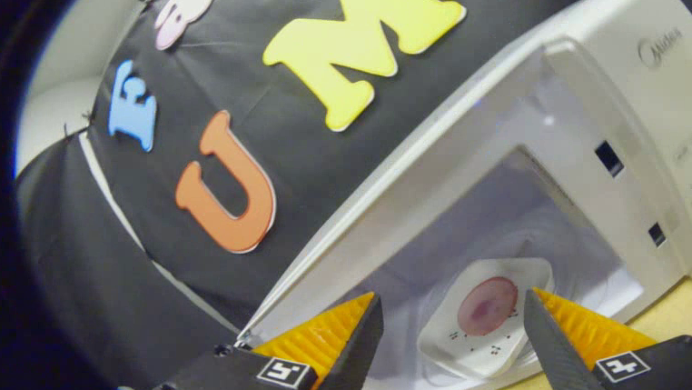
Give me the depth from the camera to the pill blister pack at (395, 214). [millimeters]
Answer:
not in view
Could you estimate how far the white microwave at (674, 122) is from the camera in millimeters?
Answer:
57
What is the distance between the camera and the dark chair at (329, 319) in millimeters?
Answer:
not in view
